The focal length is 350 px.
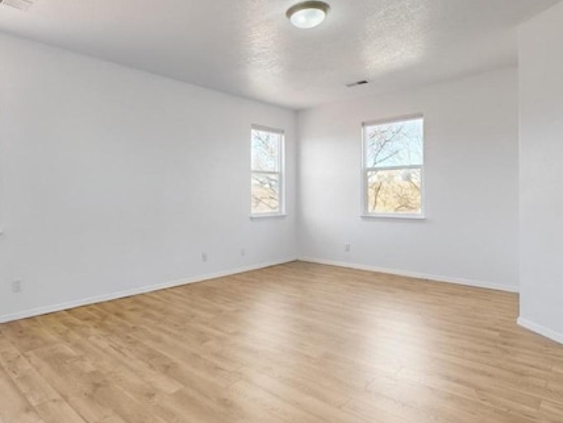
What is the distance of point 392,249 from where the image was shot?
209 inches

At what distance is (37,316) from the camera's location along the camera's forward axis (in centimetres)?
358

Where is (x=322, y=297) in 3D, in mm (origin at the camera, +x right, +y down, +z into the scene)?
(490, 986, 4164)

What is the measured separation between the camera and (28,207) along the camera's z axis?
3564mm

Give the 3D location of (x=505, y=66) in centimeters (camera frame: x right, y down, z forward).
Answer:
(270, -174, 410)

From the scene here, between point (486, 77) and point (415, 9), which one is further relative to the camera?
point (486, 77)

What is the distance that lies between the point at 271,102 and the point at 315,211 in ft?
6.59

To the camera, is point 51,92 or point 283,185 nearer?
point 51,92

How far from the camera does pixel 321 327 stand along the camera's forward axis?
3.22m

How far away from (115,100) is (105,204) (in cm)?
121

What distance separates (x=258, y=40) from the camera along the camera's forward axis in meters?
3.39

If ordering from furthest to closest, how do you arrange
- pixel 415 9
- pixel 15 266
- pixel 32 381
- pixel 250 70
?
1. pixel 250 70
2. pixel 15 266
3. pixel 415 9
4. pixel 32 381

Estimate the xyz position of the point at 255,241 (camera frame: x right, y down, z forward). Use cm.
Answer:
(-41, 48, 582)

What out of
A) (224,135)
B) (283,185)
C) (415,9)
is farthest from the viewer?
(283,185)

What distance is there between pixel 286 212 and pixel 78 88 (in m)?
3.62

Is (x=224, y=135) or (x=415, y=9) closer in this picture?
(x=415, y=9)

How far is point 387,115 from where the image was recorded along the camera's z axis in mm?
5243

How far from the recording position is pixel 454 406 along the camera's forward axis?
1984 millimetres

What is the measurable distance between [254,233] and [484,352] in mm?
3760

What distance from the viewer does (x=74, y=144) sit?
383 cm

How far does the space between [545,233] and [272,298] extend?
274 cm

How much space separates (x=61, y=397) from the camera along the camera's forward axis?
2163 mm

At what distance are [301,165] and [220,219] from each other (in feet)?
6.36
